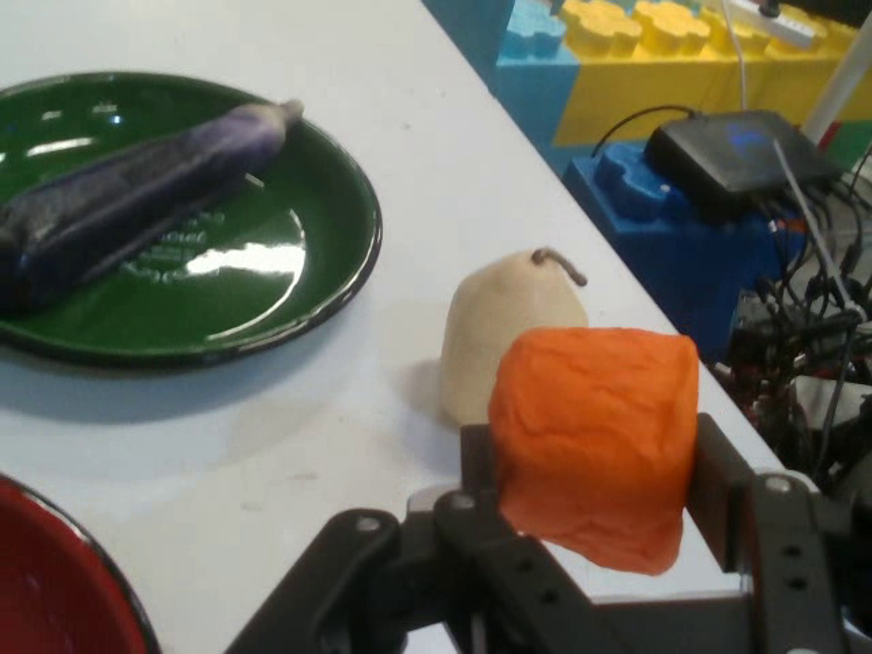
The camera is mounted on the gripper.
**Question:** What would the coordinates of the orange toy be in the camera's reference frame (x right, y down, z forward), in m?
**Answer:** 0.032, 0.016, 0.169

**Question:** What is the position of the purple eggplant expressed in the camera frame? Axes: x right, y down, z forward. Answer in m.
**Answer:** -0.160, -0.044, 0.366

